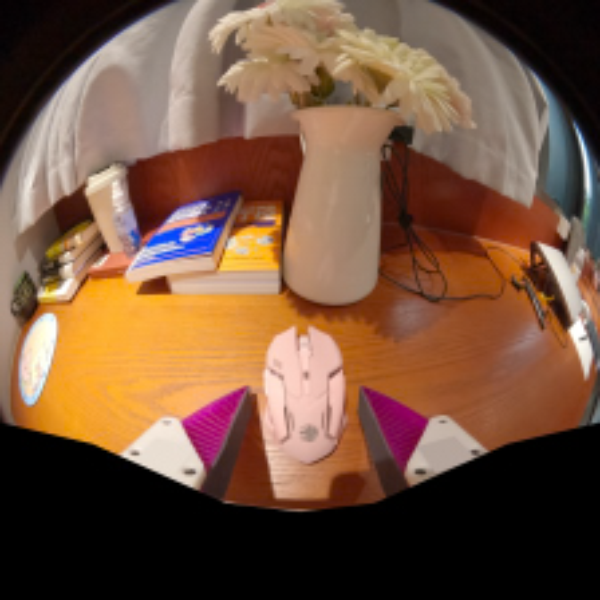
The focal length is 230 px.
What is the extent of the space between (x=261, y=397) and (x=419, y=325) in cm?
20.0

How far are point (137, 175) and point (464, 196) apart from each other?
70.2 cm

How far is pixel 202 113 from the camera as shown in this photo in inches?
7.38

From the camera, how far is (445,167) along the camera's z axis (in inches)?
13.79

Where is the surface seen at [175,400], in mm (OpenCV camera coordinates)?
(-120, 97, 186)

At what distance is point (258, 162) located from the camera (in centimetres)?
36.2

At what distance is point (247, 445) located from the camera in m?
0.164

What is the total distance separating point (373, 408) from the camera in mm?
122

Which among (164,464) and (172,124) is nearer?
(164,464)

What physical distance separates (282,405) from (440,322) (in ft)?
0.737

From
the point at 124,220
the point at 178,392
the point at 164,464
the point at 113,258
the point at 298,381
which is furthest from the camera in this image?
the point at 113,258

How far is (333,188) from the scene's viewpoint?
204mm

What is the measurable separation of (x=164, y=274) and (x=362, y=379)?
0.259 meters

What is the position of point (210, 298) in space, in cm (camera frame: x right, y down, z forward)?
(-11.5, -0.1, 28.5)

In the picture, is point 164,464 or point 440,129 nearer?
point 164,464

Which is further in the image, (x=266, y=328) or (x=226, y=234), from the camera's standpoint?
(x=226, y=234)

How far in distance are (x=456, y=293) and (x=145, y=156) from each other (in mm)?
558

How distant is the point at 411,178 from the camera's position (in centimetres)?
37.6

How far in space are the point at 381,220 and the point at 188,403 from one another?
1.487 ft

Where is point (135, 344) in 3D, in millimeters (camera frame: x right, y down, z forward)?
(-199, 54, 227)

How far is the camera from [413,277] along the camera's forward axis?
32.7 cm

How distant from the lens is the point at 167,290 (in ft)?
0.964

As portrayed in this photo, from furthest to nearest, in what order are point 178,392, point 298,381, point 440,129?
point 178,392 > point 298,381 > point 440,129
